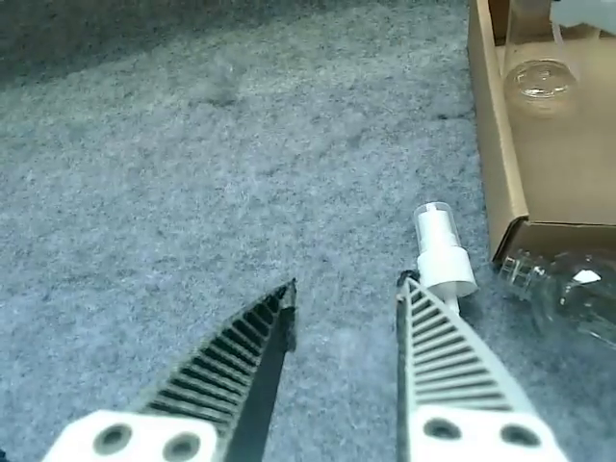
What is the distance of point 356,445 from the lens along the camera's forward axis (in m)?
0.18

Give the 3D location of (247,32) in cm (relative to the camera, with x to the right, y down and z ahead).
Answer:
(-4.2, -14.1, 31.1)

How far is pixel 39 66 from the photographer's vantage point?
0.34m

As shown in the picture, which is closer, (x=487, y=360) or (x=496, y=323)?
(x=487, y=360)

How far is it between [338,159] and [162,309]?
4.85 inches

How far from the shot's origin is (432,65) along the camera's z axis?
10.42 inches

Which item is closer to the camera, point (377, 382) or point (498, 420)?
point (498, 420)

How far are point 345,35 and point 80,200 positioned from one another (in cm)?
19.9

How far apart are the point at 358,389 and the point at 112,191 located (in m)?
0.18

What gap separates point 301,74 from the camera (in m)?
0.28

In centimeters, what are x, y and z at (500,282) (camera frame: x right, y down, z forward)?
(8.6, 2.4, 19.5)

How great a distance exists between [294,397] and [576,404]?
0.11 meters

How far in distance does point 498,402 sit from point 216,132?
0.752 ft

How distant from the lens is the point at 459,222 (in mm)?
213

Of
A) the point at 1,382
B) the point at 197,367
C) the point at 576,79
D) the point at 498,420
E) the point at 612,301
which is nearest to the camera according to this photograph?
the point at 498,420

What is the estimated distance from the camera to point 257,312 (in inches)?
4.62

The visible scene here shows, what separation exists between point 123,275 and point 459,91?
214mm

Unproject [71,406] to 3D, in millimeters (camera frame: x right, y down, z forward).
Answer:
(-110, 83, 204)

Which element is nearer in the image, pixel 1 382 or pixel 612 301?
pixel 612 301

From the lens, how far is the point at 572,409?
0.553 ft

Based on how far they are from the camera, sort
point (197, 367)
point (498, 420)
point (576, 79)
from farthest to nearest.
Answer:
point (576, 79), point (197, 367), point (498, 420)

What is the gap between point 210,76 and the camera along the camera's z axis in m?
0.30

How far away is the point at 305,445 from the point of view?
0.18 metres
